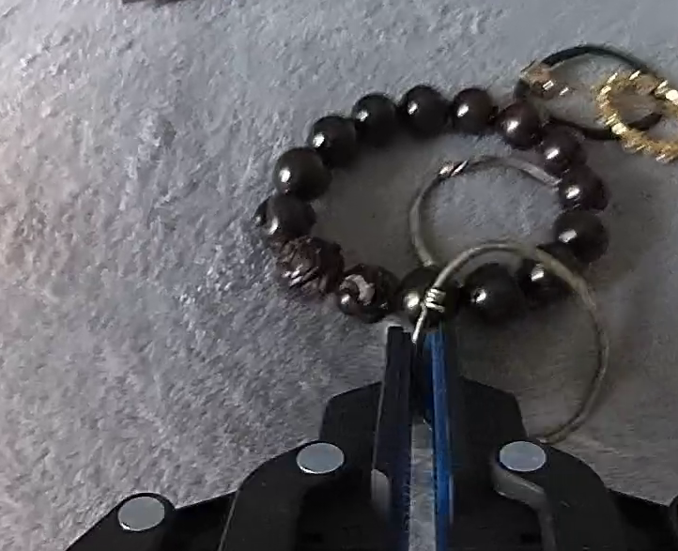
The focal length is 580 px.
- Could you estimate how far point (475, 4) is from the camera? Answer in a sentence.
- From the lens, point (475, 4) is about 203 millimeters away.
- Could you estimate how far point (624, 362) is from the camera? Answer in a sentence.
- From the lens, point (624, 362) is about 124 millimeters away.
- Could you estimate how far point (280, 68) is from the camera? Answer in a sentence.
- From the lens, point (280, 68) is about 179 millimeters away.
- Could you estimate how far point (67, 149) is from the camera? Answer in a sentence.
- From the lens, point (67, 149) is about 159 millimeters away.
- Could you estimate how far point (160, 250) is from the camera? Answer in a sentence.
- From the lens, point (160, 250) is about 142 millimeters away.
